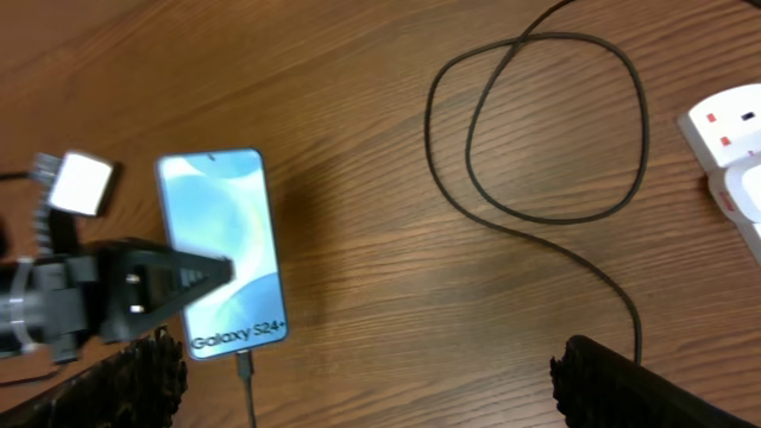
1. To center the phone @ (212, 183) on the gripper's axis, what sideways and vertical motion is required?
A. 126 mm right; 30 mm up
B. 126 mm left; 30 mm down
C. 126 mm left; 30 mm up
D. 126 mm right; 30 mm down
B
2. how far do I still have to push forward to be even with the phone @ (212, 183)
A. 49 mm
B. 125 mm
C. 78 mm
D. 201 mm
D
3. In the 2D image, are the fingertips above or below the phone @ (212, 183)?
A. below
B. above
A
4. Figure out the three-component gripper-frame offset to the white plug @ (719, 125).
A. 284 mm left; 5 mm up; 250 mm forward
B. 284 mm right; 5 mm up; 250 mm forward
B
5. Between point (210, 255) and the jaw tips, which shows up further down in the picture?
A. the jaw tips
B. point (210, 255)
A
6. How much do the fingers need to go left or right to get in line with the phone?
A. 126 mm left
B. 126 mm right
A
